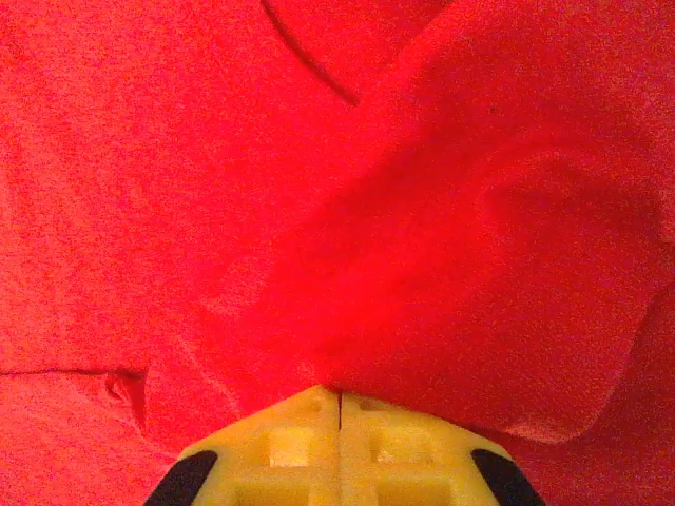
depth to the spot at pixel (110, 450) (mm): 193
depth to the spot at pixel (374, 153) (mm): 92
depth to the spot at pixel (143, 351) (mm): 160
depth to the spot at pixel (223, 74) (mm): 108
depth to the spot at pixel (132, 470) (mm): 189
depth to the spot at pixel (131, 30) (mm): 118
